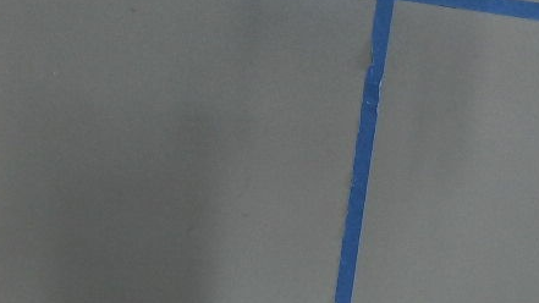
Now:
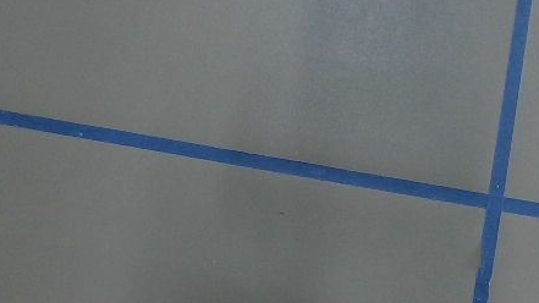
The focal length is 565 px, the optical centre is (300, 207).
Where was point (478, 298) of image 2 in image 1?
[367, 102]
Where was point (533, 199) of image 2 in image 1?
out of view
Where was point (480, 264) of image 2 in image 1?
[370, 62]
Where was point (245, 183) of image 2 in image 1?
out of view
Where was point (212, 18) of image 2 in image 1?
out of view
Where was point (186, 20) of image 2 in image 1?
out of view
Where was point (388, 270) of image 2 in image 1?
[264, 74]
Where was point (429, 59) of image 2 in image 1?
out of view
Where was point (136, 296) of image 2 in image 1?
out of view
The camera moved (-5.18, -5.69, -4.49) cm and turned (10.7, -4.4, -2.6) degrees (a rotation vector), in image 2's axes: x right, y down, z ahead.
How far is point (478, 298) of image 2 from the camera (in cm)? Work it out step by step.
In image 1: (367, 102)
Lens distortion: small
Corrected for the turn = (367, 102) rotated by (-10.7, 4.4, 2.6) degrees = (412, 212)
Shift in y = 212 - 298 = -86 px
Pixels from centre = 212 - 207 = 5 px
Depth = (focal length * move down - pixels from centre * move ahead) / shift = (565 * (-5.69) - 5 * (-4.49)) / (-86) = (-3214.85 - (-22.45)) / (-86) = -3192.4 / (-86) = 37.1 cm
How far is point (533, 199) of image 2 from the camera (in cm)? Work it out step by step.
In image 1: out of view, so can't triangulate
Depth: about 37.8 cm
